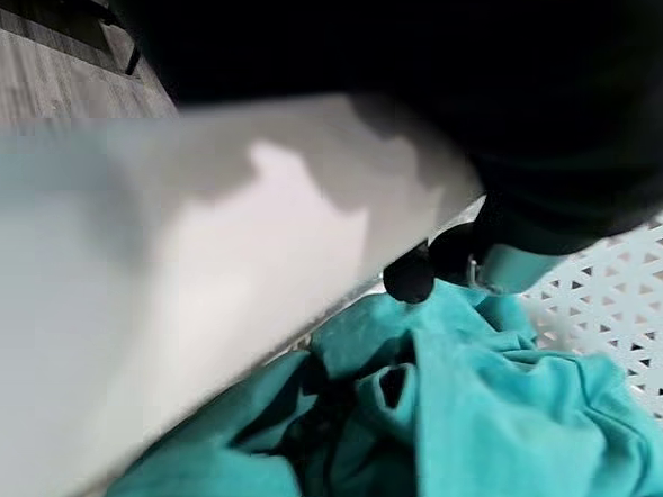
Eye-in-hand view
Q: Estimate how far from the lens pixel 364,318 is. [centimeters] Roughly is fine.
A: The estimated depth of pixel 364,318 from the camera is 13cm.
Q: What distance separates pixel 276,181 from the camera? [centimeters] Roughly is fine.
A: From where the picture was taken, pixel 276,181 is about 5cm away.
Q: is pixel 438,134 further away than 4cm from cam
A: Yes.
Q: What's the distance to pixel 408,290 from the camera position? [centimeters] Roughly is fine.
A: The camera sees pixel 408,290 at a depth of 10cm.
